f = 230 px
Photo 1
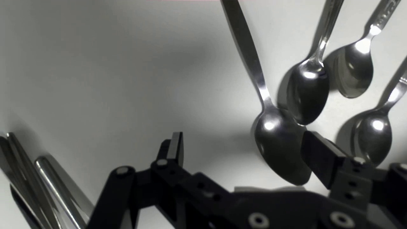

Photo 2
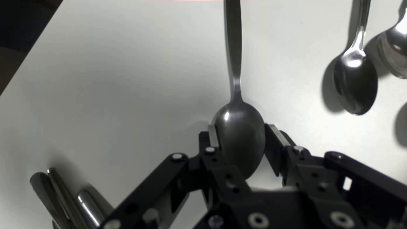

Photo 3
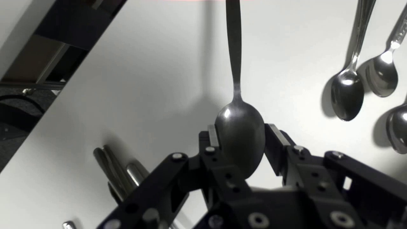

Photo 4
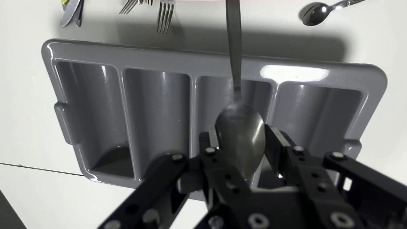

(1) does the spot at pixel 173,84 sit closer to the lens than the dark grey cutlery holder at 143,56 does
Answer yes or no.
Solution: No.
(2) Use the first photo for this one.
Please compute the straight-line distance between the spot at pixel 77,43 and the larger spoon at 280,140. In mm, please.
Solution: 176
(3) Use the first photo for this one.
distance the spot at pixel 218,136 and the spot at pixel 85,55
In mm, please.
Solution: 126
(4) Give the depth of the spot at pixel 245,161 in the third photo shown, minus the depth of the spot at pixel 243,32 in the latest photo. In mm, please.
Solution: -236
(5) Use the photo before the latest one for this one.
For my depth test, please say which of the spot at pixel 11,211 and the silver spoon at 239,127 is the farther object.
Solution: spot at pixel 11,211
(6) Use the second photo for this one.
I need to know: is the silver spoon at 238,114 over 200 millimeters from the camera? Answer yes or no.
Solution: No.
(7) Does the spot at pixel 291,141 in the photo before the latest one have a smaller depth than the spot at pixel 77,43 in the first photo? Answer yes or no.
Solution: Yes.
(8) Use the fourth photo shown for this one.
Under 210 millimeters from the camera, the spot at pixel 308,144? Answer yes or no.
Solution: No.
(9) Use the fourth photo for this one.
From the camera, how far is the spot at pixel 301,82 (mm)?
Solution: 343
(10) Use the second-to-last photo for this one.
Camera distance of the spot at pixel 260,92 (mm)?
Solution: 233
